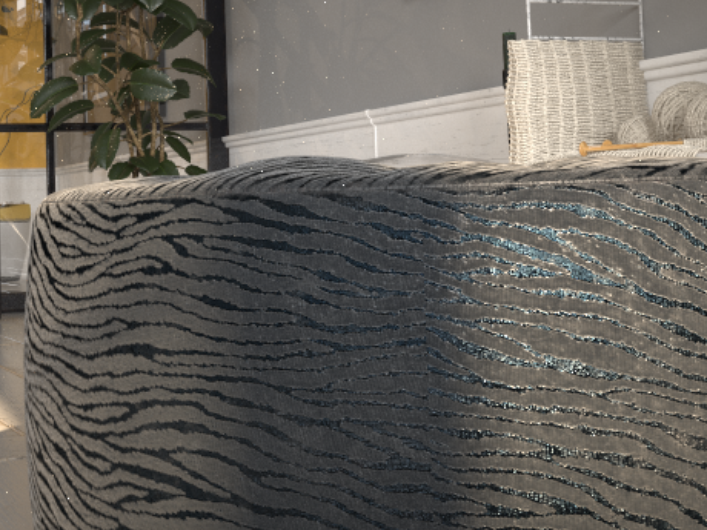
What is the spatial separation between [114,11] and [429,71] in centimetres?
161

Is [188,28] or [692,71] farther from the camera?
[188,28]

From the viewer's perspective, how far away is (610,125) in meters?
2.73

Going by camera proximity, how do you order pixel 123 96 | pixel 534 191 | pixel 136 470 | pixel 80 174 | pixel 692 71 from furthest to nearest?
pixel 80 174 > pixel 123 96 > pixel 692 71 > pixel 136 470 > pixel 534 191

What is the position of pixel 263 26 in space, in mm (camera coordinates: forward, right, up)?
(4591, -304, 812)

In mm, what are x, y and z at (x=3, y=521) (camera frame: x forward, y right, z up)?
(1433, -368, -270)

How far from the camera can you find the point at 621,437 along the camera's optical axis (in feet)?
2.66

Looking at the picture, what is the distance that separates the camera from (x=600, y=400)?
0.81m

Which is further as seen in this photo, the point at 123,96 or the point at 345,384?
the point at 123,96

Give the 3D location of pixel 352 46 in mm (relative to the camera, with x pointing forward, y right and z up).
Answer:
(3984, -1, 641)

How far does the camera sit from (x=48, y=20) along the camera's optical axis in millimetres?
4628

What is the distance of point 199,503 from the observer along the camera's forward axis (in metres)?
0.86

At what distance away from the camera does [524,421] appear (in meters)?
0.80

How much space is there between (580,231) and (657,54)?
6.73ft

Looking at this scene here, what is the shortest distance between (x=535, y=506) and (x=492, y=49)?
8.51 ft

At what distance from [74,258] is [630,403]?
1.27 feet

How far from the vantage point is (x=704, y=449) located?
82 centimetres

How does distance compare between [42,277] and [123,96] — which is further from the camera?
[123,96]

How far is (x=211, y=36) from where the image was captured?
4.89m

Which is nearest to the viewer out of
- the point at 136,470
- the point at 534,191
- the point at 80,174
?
the point at 534,191

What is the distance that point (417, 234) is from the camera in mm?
812

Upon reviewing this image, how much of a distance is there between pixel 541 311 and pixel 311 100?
351cm

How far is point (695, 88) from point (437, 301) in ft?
6.04
